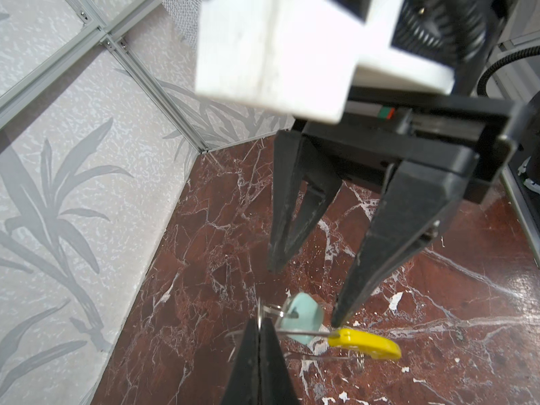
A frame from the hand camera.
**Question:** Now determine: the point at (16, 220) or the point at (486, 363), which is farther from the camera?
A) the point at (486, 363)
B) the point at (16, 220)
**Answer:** B

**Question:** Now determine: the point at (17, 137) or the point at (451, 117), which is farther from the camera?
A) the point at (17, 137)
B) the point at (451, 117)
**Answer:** A

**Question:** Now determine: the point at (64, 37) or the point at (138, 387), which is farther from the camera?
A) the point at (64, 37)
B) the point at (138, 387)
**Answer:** A

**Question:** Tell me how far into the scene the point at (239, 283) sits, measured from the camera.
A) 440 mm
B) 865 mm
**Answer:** A

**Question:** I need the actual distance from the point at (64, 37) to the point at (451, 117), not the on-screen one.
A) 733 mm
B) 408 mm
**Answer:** A

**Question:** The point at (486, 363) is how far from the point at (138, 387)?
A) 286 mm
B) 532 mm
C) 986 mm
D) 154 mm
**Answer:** B

